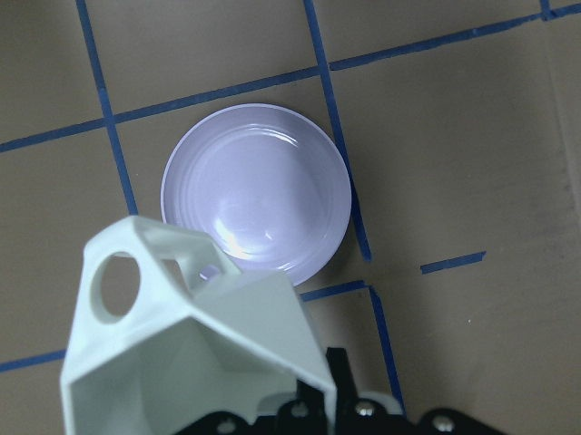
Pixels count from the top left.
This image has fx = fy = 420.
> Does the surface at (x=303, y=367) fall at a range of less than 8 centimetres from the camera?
Nope.
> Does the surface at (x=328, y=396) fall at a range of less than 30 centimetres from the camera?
Yep.
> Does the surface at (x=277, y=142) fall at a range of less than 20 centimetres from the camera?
Nope.
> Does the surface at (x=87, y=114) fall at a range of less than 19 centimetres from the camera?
Nope.
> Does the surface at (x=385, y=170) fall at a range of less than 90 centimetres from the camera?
Yep.
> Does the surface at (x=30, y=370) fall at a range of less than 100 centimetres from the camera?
Yep.
